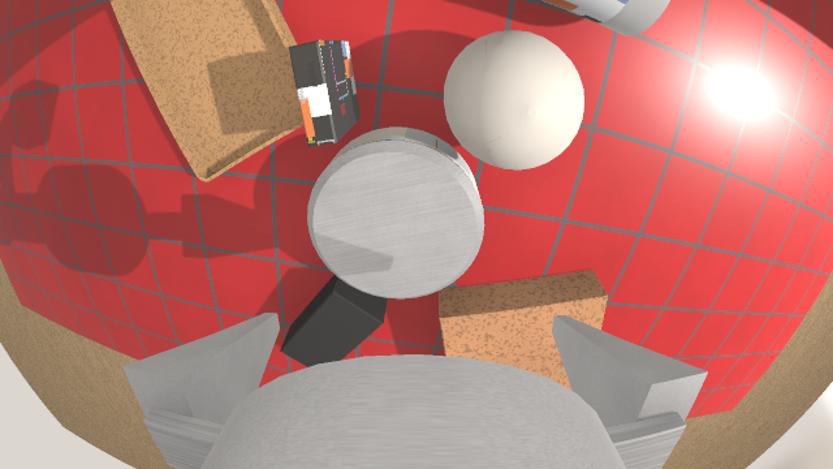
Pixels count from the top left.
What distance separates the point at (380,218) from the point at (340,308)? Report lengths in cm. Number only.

6.8

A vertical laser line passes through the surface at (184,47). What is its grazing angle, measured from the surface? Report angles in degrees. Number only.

90

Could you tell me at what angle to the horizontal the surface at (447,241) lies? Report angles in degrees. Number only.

0

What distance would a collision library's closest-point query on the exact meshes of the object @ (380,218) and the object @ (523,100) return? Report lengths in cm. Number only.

0.8

